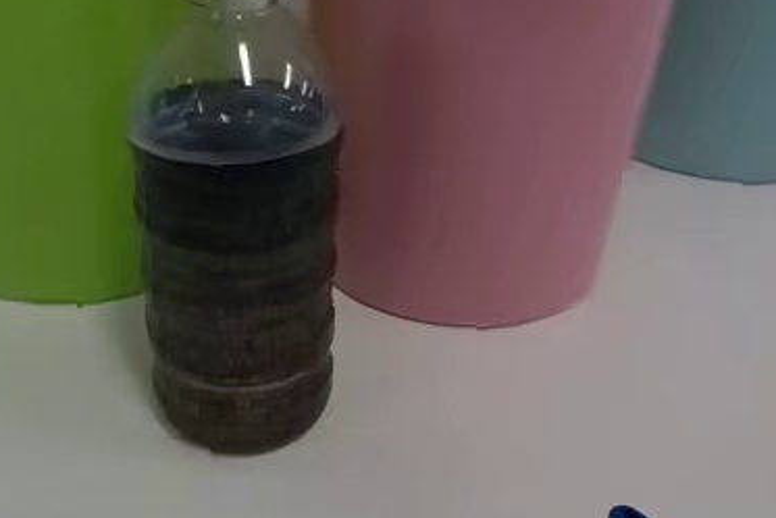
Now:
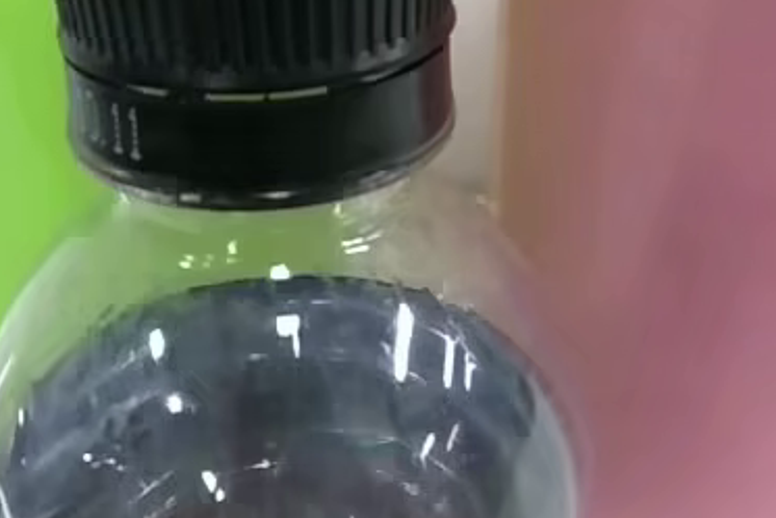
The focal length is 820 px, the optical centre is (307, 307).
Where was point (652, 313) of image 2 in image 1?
[387, 112]
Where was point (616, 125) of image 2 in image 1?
[362, 23]
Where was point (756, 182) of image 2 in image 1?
[416, 38]
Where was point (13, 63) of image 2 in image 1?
[76, 1]
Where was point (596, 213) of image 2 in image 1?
[359, 68]
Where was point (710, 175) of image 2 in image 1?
[399, 39]
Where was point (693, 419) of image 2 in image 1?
[412, 165]
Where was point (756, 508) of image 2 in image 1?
[446, 209]
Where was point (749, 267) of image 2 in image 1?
[421, 79]
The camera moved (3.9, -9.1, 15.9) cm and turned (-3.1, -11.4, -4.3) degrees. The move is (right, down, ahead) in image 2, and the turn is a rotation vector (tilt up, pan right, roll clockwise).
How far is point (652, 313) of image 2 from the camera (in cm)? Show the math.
In image 1: (387, 112)
Lens distortion: small
Without the rotation = (387, 112) rotated by (3.1, 11.4, 4.3) degrees = (577, 68)
Disparity in y = 68 - 313 = -245 px
Pixels from centre = 68 - 307 = -239 px
Depth = (focal length * move down - pixels from centre * move ahead) / disparity = (820 * (-9.1) - (-239) * 15.9) / (-245) = (-7462 - (-3800.1)) / (-245) = -3661.9 / (-245) = 14.9 cm
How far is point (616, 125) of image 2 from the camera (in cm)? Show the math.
In image 1: (362, 23)
Lens distortion: small
Without the rotation = (362, 23) rotated by (3.1, 11.4, 4.3) degrees = (558, -28)
Disparity in y = -28 - 125 = -153 px
Pixels from centre = -28 - 307 = -335 px
Depth = (focal length * move down - pixels from centre * move ahead) / disparity = (820 * (-9.1) - (-335) * 15.9) / (-153) = (-7462 - (-5326.5)) / (-153) = -2135.5 / (-153) = 14.0 cm
